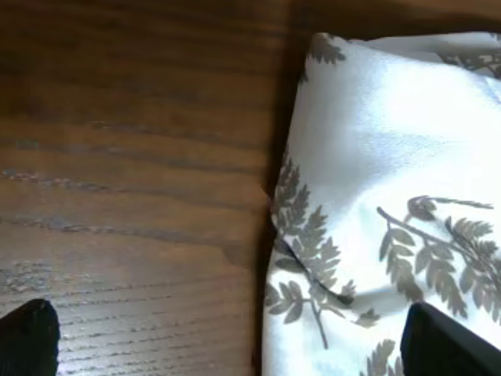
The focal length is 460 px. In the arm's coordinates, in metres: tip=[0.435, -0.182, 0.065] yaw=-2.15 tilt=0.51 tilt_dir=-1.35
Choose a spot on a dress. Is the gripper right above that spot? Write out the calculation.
Dress: at (449, 190)
Going straight down, the gripper lands at: (146, 238)
Offset right in the picture ≈ 0.091 m
Offset up in the picture ≈ 0.019 m
Picture right, in the arm's axes = (cos(yaw), sin(yaw)) = (cos(-2.15), sin(-2.15)) = (-0.547, -0.837)
Picture up, in the arm's axes = (-sin(yaw), cos(yaw)) = (0.837, -0.547)
Move = offset right * picture right + offset up * picture up = 0.091 * (-0.547, -0.837) + 0.019 * (0.837, -0.547) = (-0.034, -0.087) m
Goal = tip + move = (0.435, -0.182) + (-0.034, -0.087) = (0.401, -0.269) m
Distance to move = sqrt((-0.034)^2 + (-0.087)^2) = 0.093 m
Lined up (within 0.02 m)? 0.093 >= 0.02, so no
